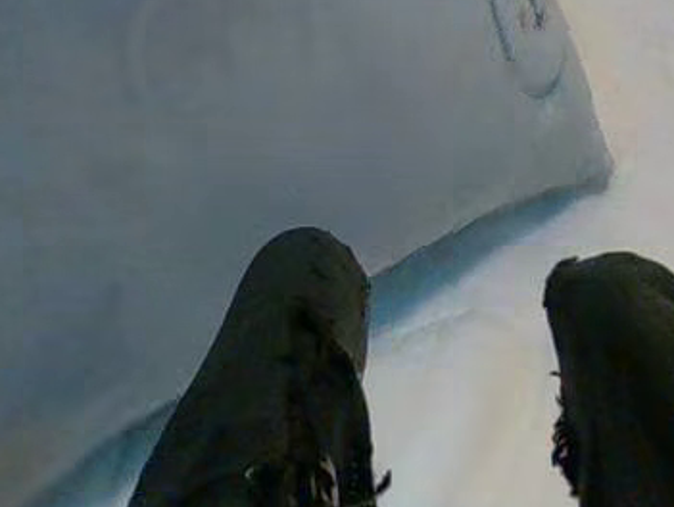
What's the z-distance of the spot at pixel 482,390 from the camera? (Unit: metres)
About 0.273 metres.
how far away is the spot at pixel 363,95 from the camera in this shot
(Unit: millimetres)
About 251 millimetres.
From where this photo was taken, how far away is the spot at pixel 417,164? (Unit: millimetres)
About 275 millimetres.
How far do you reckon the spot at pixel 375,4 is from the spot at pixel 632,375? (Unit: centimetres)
About 20.2 centimetres.
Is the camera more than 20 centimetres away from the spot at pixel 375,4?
Yes.
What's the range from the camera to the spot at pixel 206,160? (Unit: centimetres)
About 22.0 centimetres.
